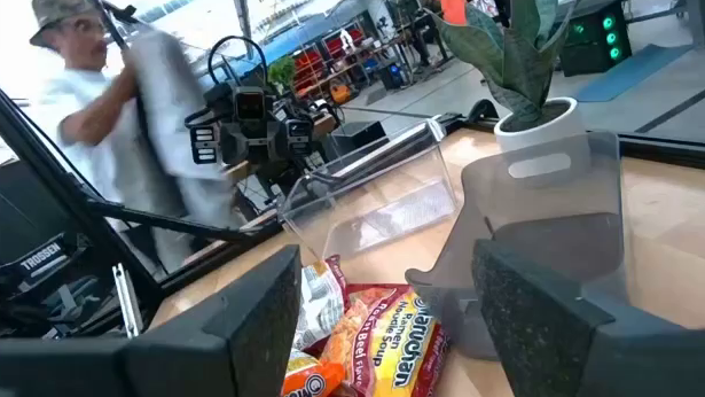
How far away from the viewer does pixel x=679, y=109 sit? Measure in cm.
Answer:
205.6
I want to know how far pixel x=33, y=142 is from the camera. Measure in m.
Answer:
0.607
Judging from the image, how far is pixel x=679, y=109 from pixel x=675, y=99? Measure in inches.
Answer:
5.7
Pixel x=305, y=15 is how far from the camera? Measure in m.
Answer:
4.396
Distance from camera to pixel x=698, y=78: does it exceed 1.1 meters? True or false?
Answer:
true
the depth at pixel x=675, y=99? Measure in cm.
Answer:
215.5
